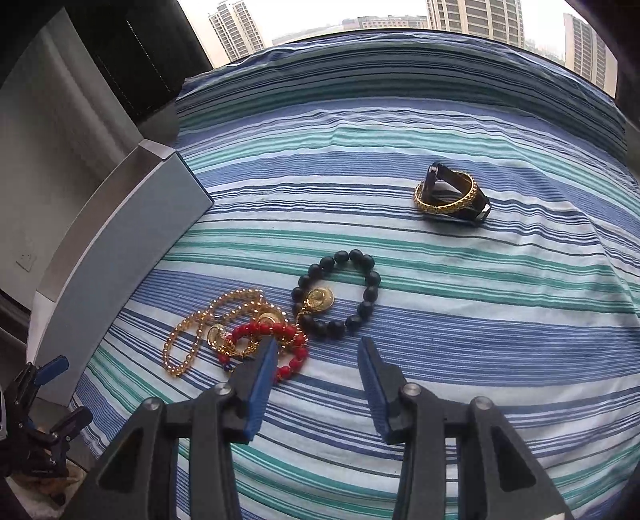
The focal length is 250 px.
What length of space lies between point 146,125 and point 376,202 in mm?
833

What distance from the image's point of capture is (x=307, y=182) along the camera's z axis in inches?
10.81

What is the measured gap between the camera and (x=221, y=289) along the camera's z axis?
0.229 m

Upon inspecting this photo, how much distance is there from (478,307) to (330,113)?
381 millimetres

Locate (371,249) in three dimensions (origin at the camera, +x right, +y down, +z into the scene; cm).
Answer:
(4.7, -2.3, 20.7)

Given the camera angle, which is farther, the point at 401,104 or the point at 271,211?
the point at 401,104

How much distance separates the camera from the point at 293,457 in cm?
13.9

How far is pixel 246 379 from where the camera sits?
82mm

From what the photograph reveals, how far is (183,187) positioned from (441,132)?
35.5 cm

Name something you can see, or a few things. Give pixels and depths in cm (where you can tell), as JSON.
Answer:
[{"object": "gold ball-chain necklace", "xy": [199, 332]}, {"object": "gold bangle", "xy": [450, 196]}, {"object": "striped bed cover", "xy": [460, 312], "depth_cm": 16.0}, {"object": "red bead bracelet", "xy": [283, 337]}]

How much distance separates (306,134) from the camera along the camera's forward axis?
0.339 metres

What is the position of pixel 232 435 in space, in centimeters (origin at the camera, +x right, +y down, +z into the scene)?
(-2.6, 4.9, 6.0)

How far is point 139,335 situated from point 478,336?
34.1 centimetres

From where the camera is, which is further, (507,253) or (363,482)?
(507,253)

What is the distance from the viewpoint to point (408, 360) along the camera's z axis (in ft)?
0.509

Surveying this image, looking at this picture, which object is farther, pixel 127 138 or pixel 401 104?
pixel 127 138

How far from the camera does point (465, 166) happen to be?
0.749 ft

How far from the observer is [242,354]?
0.604 ft
